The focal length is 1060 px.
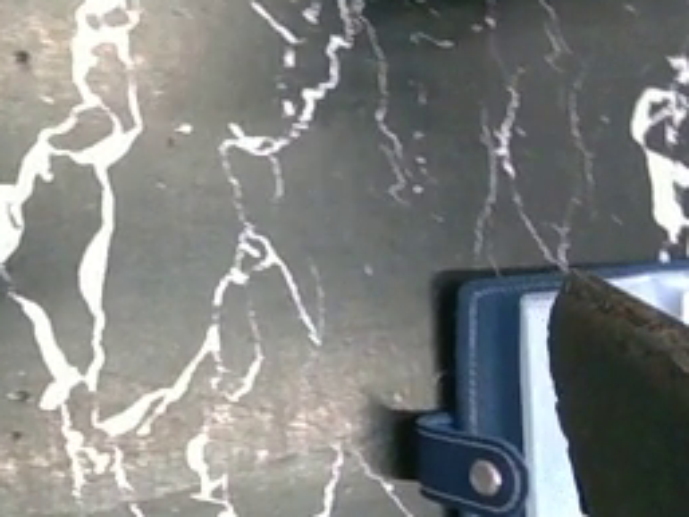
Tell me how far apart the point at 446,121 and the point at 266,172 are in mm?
61

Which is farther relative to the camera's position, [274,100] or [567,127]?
[567,127]

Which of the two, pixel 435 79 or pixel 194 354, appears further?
pixel 435 79

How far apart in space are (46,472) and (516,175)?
16.8 centimetres

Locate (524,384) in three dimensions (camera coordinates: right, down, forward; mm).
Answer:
(53, 37, 324)

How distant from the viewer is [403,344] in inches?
12.86

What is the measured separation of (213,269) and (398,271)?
0.059m

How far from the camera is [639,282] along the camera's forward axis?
0.352 meters

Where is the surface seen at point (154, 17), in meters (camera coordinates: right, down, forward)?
(-0.054, -0.068, 0.289)

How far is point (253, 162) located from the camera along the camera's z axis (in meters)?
0.304

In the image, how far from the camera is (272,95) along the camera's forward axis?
0.999 ft

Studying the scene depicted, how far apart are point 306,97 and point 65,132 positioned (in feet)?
0.237

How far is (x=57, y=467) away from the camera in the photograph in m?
0.286

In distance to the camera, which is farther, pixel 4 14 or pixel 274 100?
pixel 274 100

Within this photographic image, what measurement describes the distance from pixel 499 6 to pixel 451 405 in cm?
12.6

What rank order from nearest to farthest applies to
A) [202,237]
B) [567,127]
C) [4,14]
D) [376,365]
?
1. [4,14]
2. [202,237]
3. [376,365]
4. [567,127]

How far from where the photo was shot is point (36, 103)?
0.908ft

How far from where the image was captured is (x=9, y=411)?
0.280 m

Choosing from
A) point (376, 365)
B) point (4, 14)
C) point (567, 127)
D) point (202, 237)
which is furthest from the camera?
point (567, 127)

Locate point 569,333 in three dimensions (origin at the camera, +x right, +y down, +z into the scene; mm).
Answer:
(29, 10, 143)

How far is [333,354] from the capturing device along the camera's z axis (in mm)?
317

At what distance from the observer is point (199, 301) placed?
0.299m

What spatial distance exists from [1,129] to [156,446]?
3.85 inches
